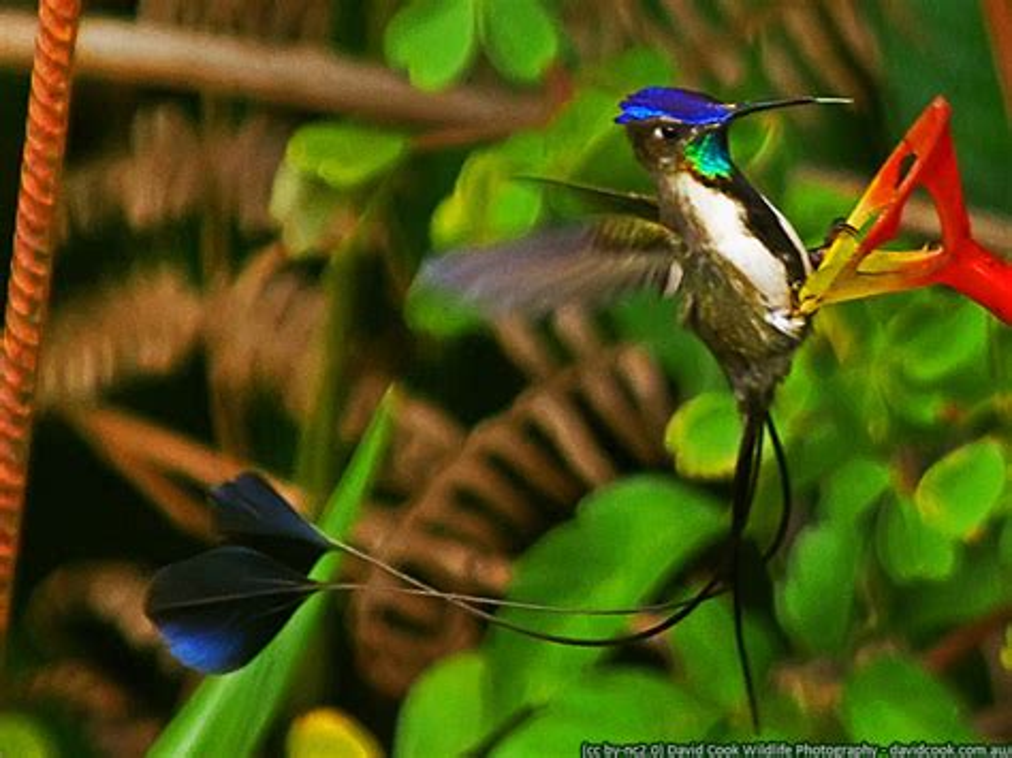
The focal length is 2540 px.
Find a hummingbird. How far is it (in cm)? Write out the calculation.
Pixel: (536, 280)
Edge pixels: (191, 665), (844, 101)
Apparent span = sqrt((844 - 191)**2 + (665 - 101)**2) = 863 px
Actual span ~ 12.6 cm
Depth = focal length * actual span / apparent span = 2540 * 12.6 / 863 = 37.1 cm
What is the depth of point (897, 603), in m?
0.39
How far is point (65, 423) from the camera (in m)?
0.42
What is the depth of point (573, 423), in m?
0.41
